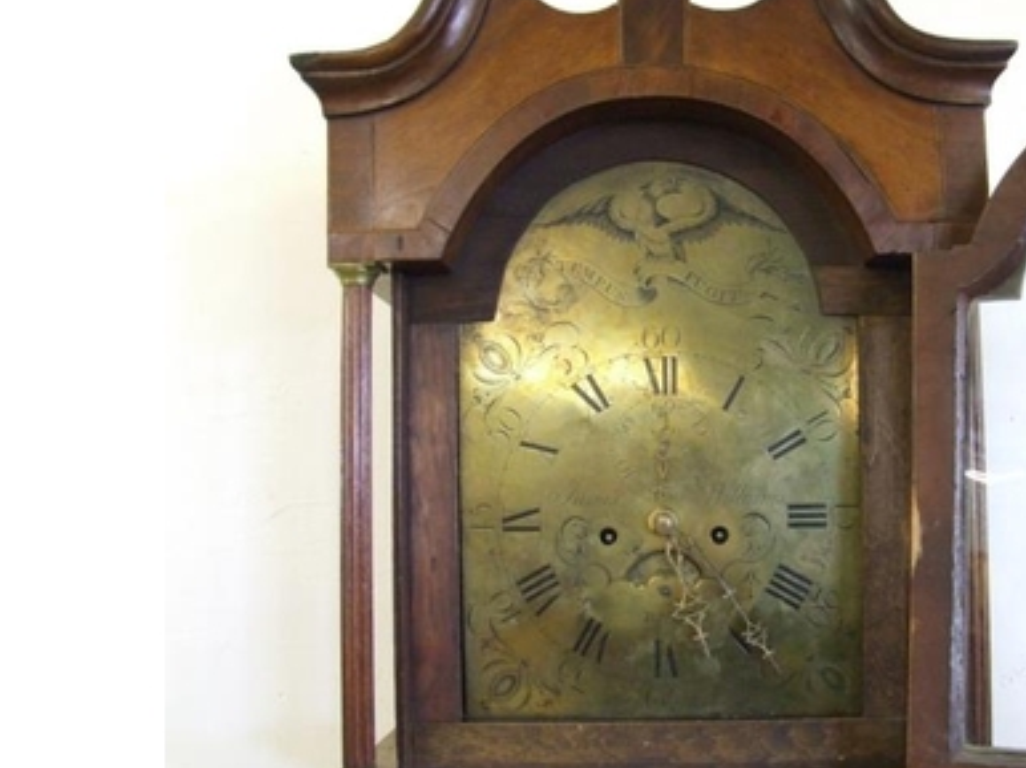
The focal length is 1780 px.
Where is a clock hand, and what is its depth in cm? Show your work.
Position in the image: (692, 593)
Edge pixels: (652, 511), (777, 671)
Apparent size = sqrt((777 - 652)**2 + (671 - 511)**2) = 203 px
Actual size ~ 16.0 cm
Depth = focal length * actual size / apparent size = 1780 * 16.0 / 203 = 140.3 cm
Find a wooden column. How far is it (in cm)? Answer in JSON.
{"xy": [360, 524], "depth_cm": 136.7}
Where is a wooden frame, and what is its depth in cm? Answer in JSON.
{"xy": [942, 487], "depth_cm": 131.2}
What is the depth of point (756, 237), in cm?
141.5
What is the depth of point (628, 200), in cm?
141.4
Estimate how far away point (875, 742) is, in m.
1.390
